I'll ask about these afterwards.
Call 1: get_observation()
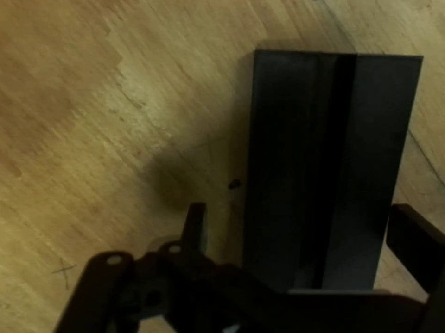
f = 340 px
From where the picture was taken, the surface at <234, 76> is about 5.7 inches away.
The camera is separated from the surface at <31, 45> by 5.6 inches.
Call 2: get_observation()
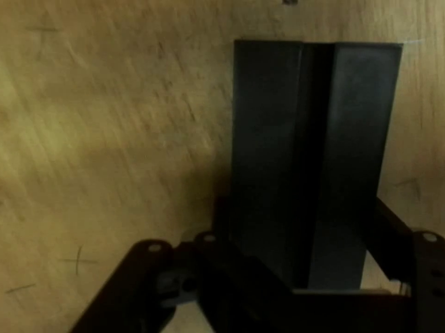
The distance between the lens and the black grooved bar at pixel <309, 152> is 5.4 inches.
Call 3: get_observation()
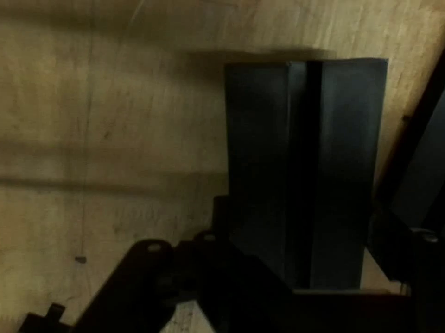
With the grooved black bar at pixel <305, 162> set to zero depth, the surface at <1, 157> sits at 1.0 inches.
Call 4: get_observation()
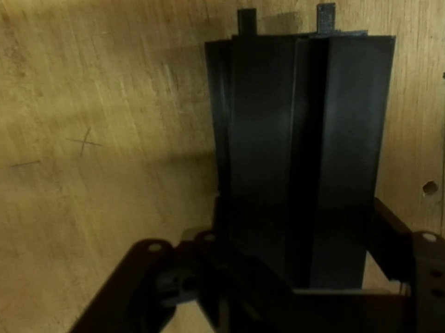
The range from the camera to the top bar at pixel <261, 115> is 5.5 inches.
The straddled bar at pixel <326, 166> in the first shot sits 5.7 inches from the camera.
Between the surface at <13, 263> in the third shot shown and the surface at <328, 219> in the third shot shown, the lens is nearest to the surface at <328, 219> in the third shot shown.
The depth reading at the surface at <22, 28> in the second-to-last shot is 6.1 inches.
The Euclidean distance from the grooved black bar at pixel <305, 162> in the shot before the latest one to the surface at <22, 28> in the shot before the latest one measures 5.5 inches.
